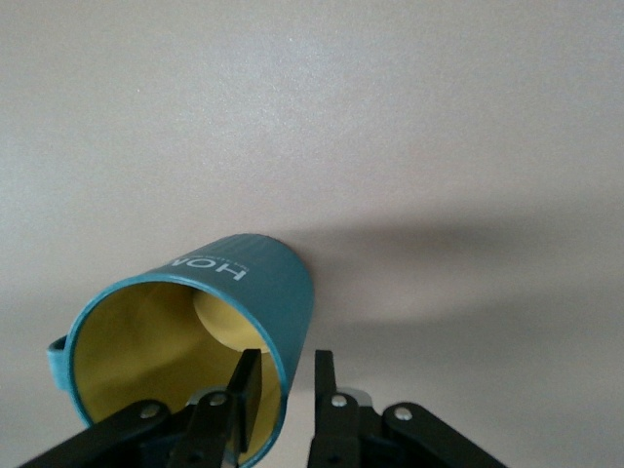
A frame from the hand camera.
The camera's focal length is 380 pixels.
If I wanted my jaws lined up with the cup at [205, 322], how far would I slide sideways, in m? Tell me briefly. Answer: Maybe 0.053 meters left.
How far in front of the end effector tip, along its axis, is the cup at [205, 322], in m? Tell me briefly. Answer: That'd be 0.061 meters.
